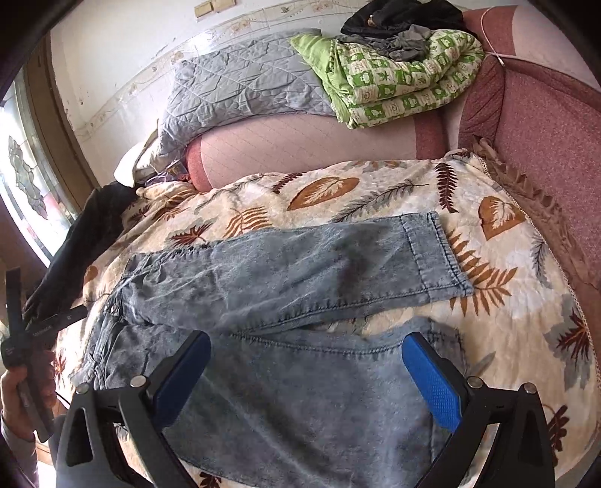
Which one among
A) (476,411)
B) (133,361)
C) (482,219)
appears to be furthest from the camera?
(482,219)

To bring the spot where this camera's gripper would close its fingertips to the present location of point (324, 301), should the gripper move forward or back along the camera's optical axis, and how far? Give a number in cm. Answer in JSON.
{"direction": "forward", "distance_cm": 13.1}

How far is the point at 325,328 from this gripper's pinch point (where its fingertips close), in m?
0.139

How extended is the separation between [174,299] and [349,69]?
55.4 cm

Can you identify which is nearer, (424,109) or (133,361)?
(133,361)

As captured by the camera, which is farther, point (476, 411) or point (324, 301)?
point (324, 301)

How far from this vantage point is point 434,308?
0.245 metres

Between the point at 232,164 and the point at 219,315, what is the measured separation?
1.624 feet

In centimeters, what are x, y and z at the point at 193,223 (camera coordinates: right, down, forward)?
(-26.9, -9.9, 51.1)

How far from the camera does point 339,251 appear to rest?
0.294m

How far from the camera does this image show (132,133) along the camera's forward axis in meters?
0.785

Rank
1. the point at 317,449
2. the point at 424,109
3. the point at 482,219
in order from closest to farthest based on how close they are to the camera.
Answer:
the point at 317,449, the point at 482,219, the point at 424,109

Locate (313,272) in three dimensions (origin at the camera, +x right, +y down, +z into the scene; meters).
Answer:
(0.012, 0.010, 0.289)

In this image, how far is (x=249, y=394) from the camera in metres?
0.217

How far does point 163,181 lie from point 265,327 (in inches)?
28.30

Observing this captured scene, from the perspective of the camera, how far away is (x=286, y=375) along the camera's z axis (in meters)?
0.228

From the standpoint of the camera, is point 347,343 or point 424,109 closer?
point 347,343

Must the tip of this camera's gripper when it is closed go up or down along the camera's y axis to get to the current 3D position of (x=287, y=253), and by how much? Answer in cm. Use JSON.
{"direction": "up", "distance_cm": 5.2}

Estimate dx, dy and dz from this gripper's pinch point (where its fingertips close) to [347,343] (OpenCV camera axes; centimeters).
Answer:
(4.5, 4.9, 10.8)

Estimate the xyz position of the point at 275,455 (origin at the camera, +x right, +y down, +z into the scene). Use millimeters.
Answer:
(-27, 183, 165)

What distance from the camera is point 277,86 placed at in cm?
45.0

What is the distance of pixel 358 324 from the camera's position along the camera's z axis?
0.256 meters

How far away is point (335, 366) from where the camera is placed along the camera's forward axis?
223mm

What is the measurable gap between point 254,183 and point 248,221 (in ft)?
0.578

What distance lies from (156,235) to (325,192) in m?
0.450

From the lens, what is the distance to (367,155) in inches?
21.57

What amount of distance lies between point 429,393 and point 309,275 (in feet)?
0.728
